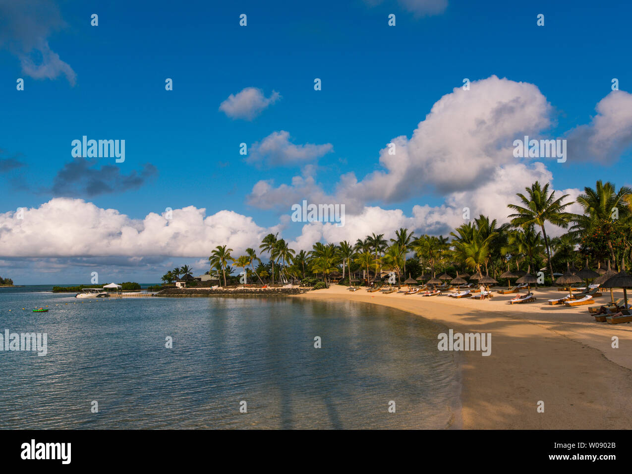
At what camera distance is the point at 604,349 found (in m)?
13.3

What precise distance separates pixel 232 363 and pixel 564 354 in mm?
14133

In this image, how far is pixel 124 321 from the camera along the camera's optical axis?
38.6m

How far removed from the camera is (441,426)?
8446 millimetres

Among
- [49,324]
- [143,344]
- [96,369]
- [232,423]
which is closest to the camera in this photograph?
[232,423]

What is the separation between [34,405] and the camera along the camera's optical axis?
11944 millimetres

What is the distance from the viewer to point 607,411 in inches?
307

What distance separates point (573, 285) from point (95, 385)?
4753 cm

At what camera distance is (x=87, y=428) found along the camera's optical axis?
32.1 ft

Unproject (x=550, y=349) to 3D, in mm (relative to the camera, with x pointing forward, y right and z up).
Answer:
(14278, 9626, -4626)

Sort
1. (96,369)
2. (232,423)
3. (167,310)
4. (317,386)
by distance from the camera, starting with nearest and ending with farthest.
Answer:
1. (232,423)
2. (317,386)
3. (96,369)
4. (167,310)

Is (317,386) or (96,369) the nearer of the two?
(317,386)

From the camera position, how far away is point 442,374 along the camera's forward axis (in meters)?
13.1

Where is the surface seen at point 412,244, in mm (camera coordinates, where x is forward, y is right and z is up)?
(67627, 18621, -1424)

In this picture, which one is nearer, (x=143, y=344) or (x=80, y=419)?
(x=80, y=419)

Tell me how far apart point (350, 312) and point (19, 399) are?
31.0m

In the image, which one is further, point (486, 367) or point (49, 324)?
point (49, 324)

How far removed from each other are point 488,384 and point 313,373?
6663 millimetres

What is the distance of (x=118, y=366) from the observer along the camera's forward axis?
1742 centimetres

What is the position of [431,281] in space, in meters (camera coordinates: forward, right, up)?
(52.72, 17.52, -6.72)

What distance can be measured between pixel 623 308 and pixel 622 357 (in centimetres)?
908

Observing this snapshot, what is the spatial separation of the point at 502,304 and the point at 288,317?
20546mm

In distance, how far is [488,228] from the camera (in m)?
52.9
